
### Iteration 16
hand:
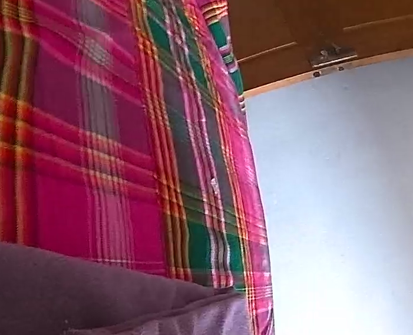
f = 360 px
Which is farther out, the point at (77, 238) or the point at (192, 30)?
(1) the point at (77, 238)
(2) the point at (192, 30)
2

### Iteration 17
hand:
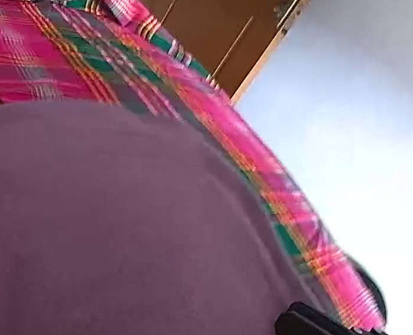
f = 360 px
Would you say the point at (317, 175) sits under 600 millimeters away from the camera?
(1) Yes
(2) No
2

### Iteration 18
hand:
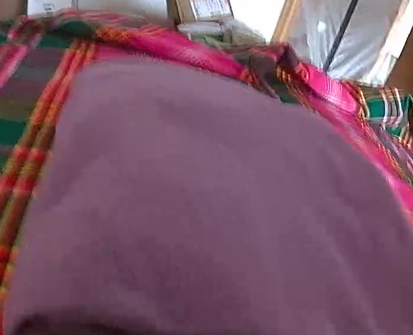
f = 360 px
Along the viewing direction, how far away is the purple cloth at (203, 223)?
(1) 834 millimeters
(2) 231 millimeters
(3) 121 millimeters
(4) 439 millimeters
3
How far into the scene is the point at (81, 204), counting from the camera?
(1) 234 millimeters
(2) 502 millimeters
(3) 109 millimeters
3
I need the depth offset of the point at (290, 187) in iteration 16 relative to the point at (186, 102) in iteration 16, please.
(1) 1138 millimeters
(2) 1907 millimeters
1
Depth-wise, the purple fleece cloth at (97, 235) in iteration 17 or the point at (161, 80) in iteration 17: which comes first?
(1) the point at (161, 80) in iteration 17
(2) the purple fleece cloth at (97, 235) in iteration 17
2
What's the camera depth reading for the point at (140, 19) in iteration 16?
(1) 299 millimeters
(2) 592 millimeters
1
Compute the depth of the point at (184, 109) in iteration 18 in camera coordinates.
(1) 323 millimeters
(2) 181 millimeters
2
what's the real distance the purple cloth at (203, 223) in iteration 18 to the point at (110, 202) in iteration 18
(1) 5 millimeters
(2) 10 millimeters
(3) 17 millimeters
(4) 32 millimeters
4
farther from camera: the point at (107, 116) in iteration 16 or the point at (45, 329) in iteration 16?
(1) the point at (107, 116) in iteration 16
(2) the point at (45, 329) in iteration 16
1
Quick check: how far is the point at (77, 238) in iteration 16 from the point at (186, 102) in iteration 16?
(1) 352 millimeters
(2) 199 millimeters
2
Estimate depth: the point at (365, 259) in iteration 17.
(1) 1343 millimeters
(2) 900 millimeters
1
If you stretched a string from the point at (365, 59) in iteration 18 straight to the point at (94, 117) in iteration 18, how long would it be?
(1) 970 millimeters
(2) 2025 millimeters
2
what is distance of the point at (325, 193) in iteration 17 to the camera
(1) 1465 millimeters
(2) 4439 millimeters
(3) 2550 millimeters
1
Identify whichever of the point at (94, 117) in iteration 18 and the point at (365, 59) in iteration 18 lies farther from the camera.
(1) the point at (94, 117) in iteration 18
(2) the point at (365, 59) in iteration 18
2
